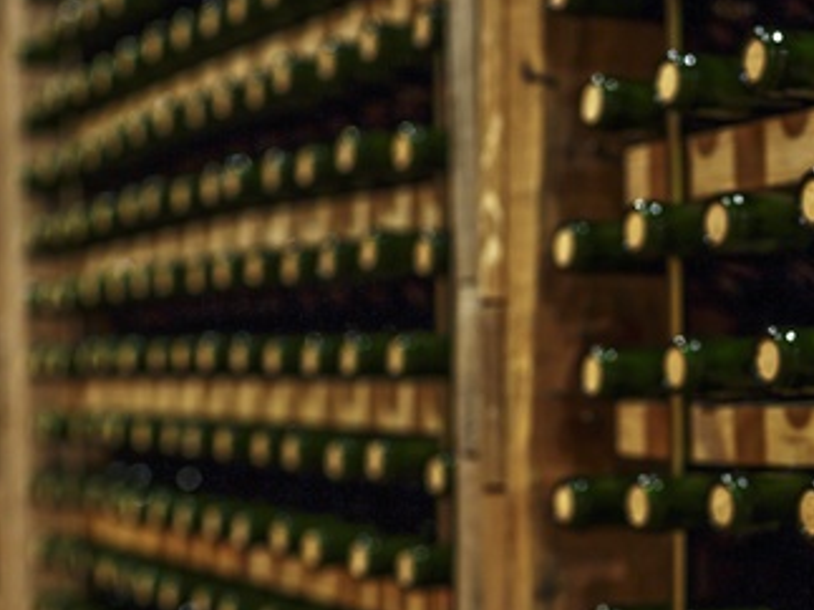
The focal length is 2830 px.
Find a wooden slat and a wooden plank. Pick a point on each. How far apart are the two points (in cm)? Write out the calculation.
Wooden slat: at (273, 228), depth ≈ 315.5 cm
Wooden plank: at (270, 402), depth ≈ 315.0 cm
Difference in the image plane ≈ 19.4 cm
Depth difference = 315.5 − 315.0 = 0.5 cm
Distance = √(difference in the image plane² + depth difference²) = √(19.4² + 0.5²) = 19.4 cm
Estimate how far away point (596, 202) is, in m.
2.572
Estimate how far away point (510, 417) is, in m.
2.579
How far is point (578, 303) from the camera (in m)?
2.567
